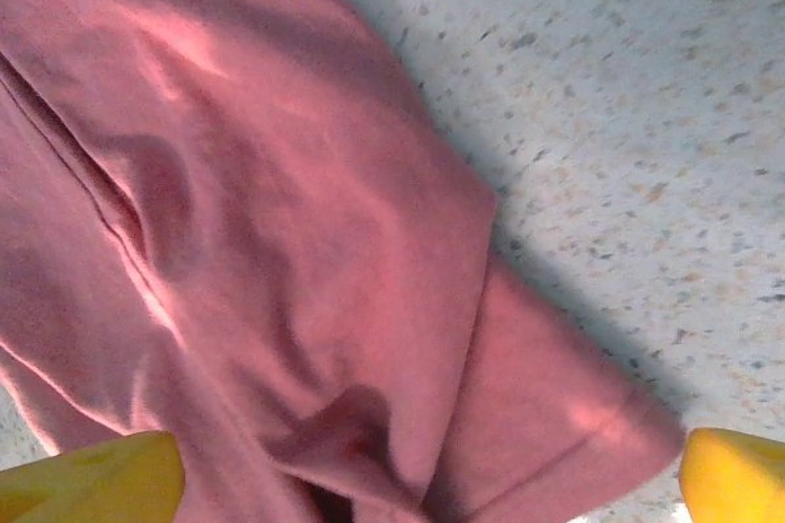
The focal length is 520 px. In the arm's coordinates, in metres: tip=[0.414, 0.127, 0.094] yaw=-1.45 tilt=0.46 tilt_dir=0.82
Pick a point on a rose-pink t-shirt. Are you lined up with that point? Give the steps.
Rose-pink t-shirt: pixel (264, 209)
Going straight down, the gripper lands at: (500, 349)
Offset right in the picture ≈ -0.083 m
Offset up in the picture ≈ 0.045 m
Picture right, in the arm's axes = (cos(yaw), sin(yaw)) = (cos(-1.45), sin(-1.45)) = (0.121, -0.993)
Picture up, in the arm's axes = (-sin(yaw), cos(yaw)) = (0.993, 0.121)
Move = offset right × picture right + offset up × picture up = -0.083 × (0.121, -0.993) + 0.045 × (0.993, 0.121) = (0.035, 0.088) m
New position = tip + move = (0.414, 0.127) + (0.035, 0.088) = (0.449, 0.215) m
Distance to move = √(0.035² + 0.088²) = 0.095 m
Lined up (within 0.02 m)? 0.095 ≥ 0.02, so no
